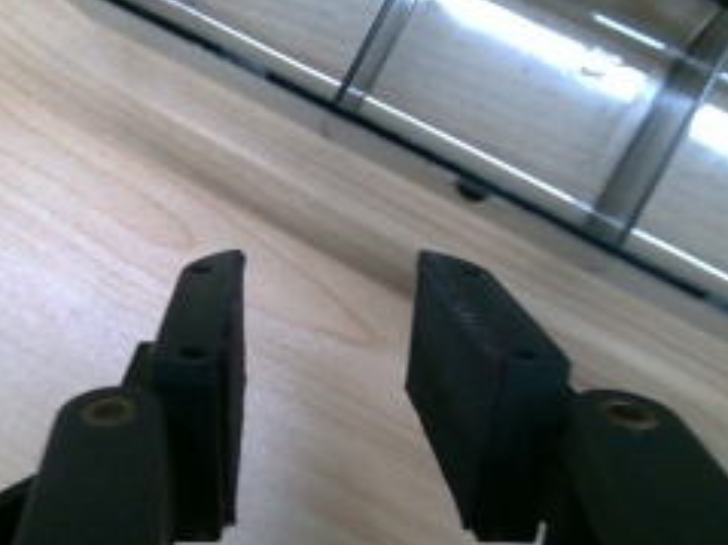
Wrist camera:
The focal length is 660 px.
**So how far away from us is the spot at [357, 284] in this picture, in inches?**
~6.1 inches.

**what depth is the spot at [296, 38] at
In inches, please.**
~6.1 inches.

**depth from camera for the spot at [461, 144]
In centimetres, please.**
~15.5 centimetres.

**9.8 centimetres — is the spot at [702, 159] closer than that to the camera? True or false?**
False.

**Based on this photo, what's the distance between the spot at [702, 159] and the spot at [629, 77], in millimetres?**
~24 millimetres.

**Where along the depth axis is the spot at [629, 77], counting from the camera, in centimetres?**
~15.4 centimetres.

